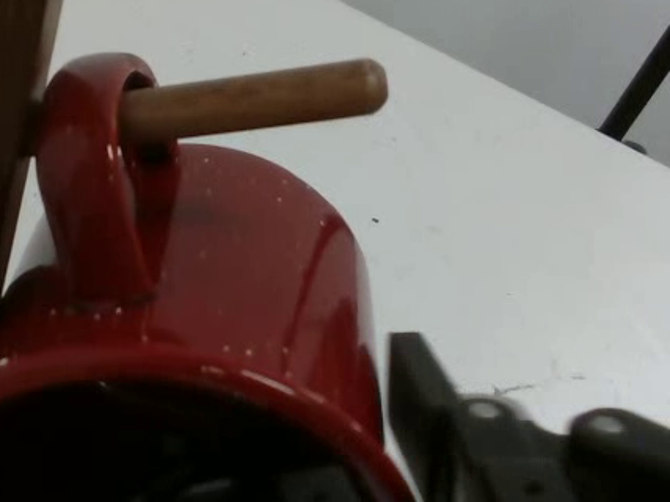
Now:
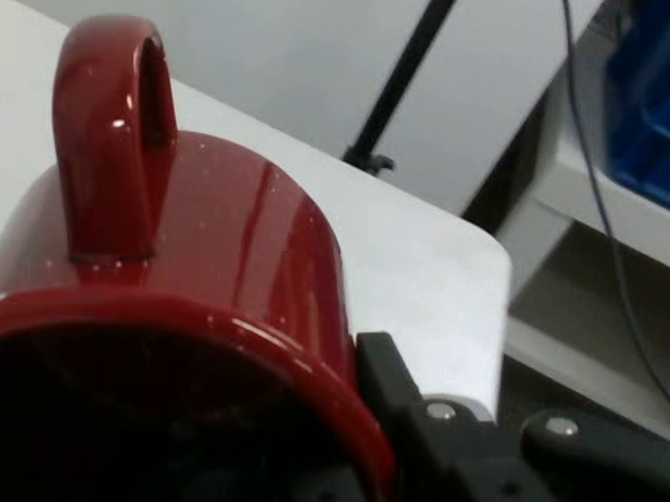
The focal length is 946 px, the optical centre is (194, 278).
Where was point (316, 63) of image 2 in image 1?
[538, 41]
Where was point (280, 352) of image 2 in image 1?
moved
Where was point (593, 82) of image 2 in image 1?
out of view
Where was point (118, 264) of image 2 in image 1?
moved
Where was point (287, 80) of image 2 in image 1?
[503, 60]
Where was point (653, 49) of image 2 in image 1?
out of view
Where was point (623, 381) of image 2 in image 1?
out of view
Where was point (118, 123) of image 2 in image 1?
moved
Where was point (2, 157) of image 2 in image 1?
hidden
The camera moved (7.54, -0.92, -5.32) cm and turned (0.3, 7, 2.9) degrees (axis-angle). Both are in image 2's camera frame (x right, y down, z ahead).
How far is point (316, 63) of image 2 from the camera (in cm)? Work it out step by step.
Same point in image 1: (538, 41)
Lens distortion: small
Corrected for the turn = (538, 41) rotated by (-0.3, -7, -2.9) degrees = (400, 41)
Parallax in x = 400 - 316 = 84 px
Pixels from centre = 400 - 194 = 206 px
Depth = (focal length * move right - pixels from centre * move ahead) / parallax = (946 * 7.54 - 206 * (-5.32)) / 84 = (7132.84 - (-1095.92)) / 84 = 8228.76 / 84 = 98.0 cm
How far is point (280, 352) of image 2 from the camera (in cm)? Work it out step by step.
Same point in image 1: it moved, so can't triangulate
Estimated depth ≈ 13.2 cm
